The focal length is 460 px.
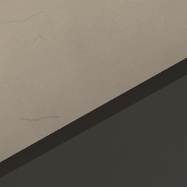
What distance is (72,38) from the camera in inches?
6.43

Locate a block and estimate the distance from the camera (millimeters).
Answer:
(158, 147), 139 millimeters

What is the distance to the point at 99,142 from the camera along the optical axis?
13.9 centimetres

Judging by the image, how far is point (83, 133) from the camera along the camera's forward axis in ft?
0.456

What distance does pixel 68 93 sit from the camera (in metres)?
0.167
